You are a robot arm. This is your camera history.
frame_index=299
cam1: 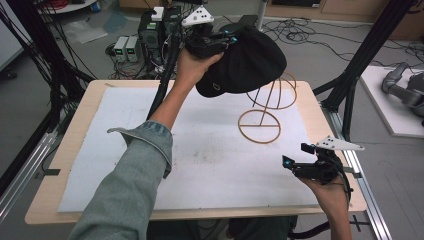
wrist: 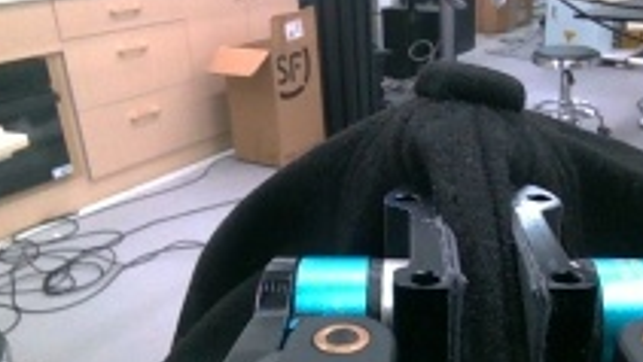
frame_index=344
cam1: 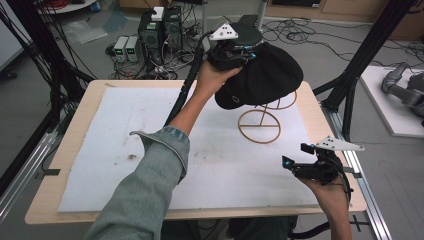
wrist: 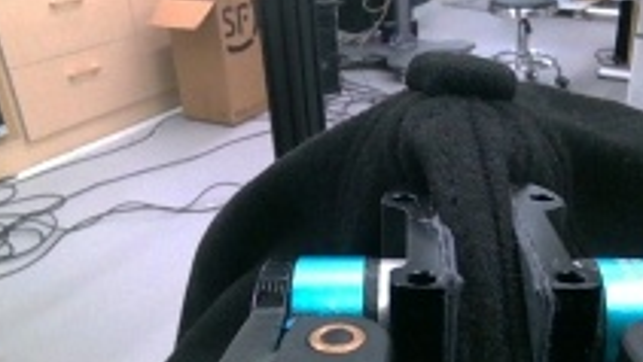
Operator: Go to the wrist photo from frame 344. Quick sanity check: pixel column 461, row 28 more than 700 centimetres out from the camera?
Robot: No.
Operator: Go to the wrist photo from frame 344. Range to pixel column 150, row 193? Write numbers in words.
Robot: Two hundred thirty-seven centimetres.
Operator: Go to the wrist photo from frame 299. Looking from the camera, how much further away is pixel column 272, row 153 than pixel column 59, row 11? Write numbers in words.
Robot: Forty-nine centimetres.
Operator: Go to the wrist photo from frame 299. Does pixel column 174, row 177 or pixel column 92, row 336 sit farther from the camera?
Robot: Pixel column 174, row 177.
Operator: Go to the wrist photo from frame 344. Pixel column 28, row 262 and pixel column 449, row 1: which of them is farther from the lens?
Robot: Pixel column 449, row 1.
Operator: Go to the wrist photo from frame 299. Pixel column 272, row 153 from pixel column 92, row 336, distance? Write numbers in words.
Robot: One hundred thirty-four centimetres.
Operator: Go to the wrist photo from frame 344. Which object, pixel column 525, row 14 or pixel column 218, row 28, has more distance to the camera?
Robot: Pixel column 525, row 14.
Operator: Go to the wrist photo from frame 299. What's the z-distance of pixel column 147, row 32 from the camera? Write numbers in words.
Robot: Two hundred eighty-two centimetres.
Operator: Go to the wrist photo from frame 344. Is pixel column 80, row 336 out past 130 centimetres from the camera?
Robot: Yes.
